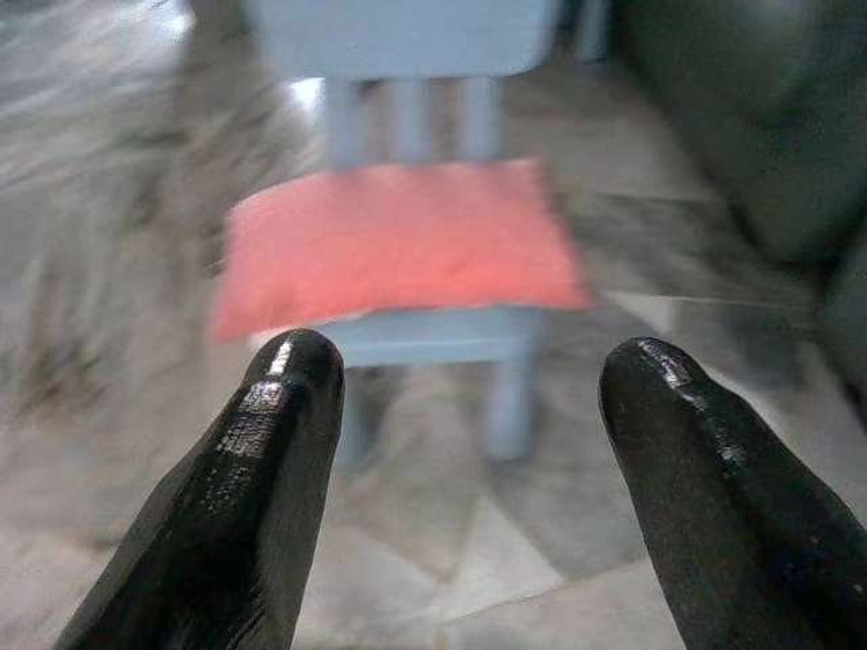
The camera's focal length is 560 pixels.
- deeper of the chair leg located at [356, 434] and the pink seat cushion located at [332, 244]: the chair leg
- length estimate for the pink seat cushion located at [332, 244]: 380 mm
